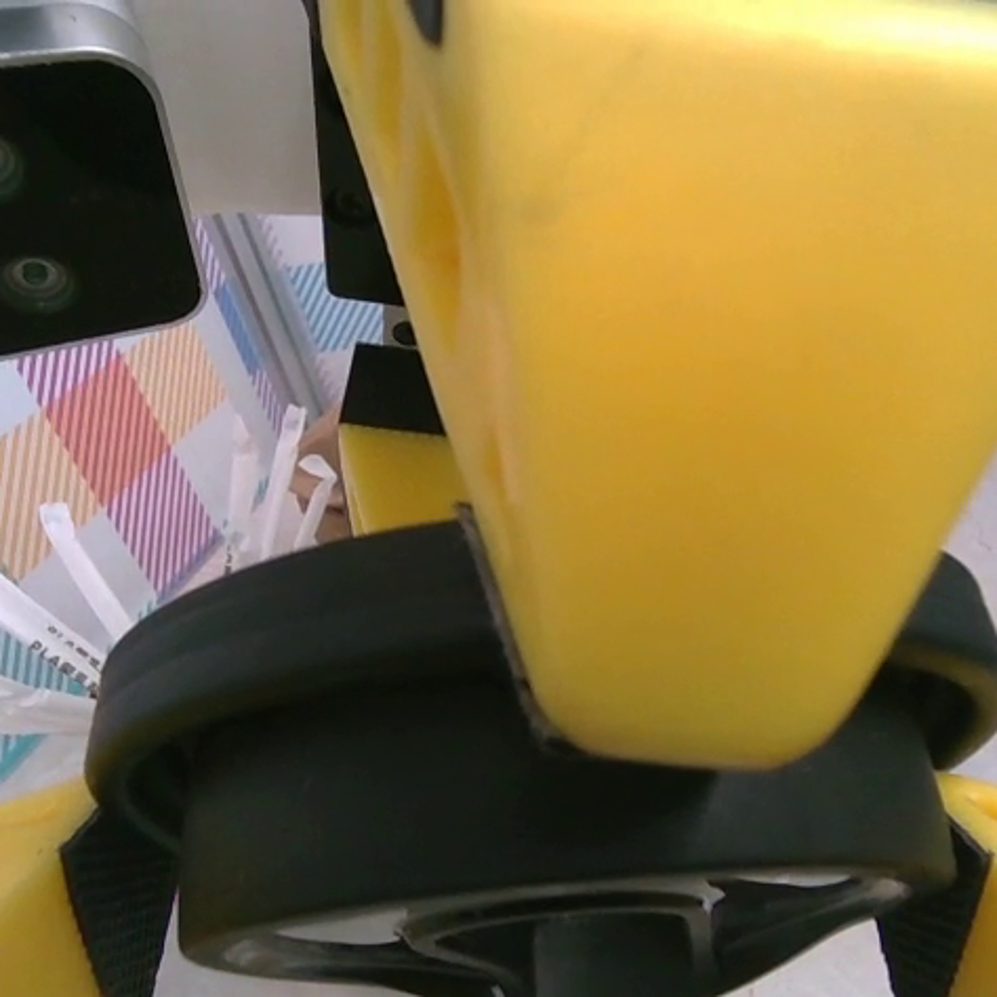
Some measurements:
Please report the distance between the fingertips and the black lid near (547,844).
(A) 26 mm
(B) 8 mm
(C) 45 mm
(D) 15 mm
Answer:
C
